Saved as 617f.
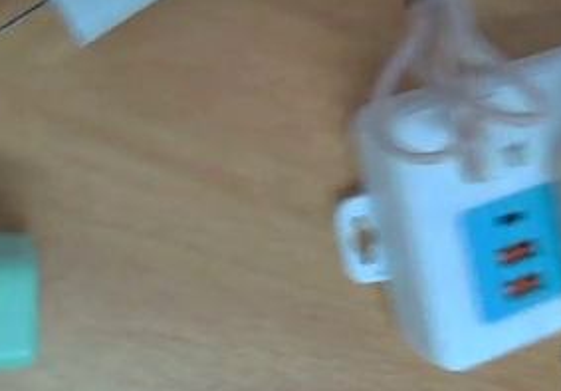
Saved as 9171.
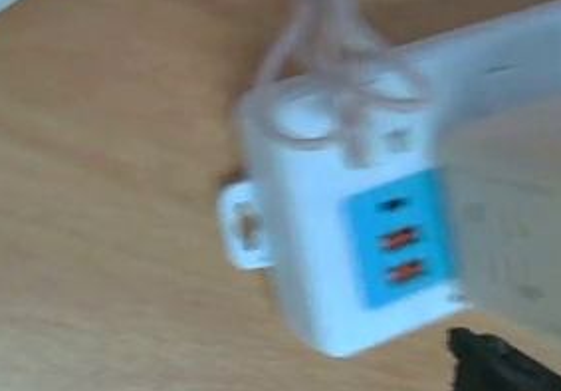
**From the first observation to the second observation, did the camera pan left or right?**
right

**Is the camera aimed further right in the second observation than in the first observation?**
yes

